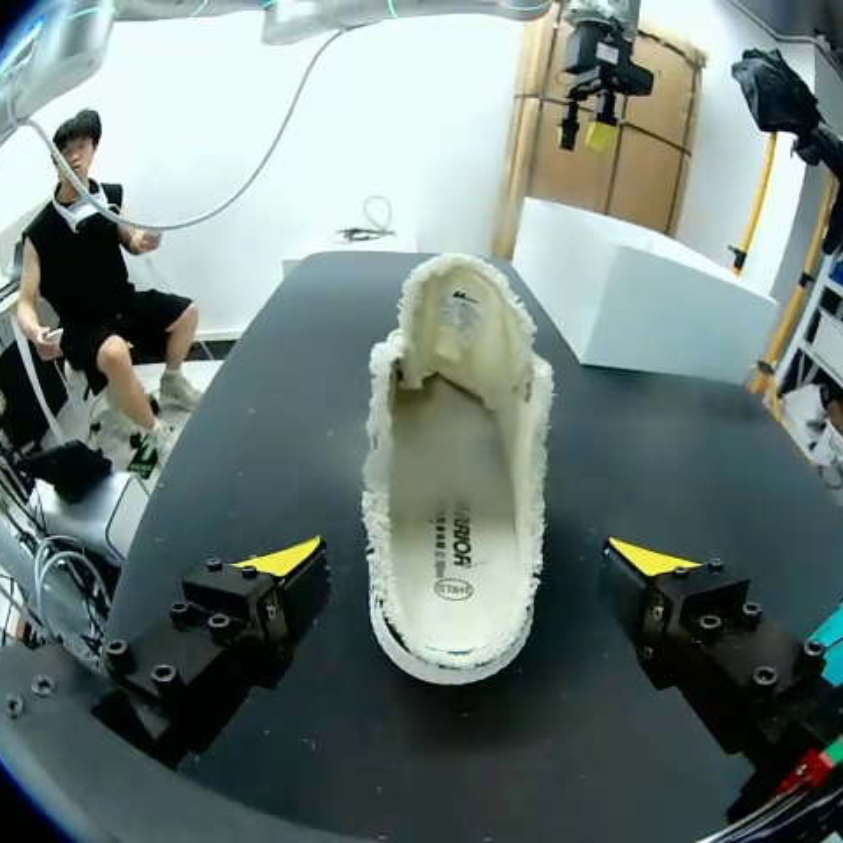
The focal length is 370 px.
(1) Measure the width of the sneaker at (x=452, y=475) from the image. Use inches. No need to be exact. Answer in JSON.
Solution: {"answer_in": 3}
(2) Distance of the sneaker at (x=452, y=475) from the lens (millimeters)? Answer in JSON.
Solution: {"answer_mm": 206}
